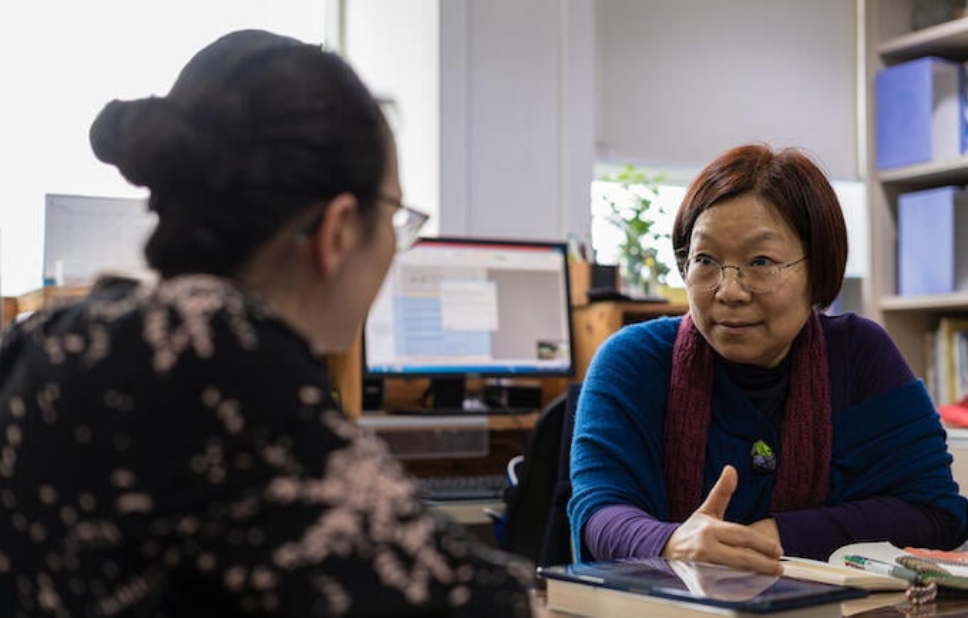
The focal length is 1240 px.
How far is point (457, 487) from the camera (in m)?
2.980
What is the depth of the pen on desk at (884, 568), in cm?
135.6
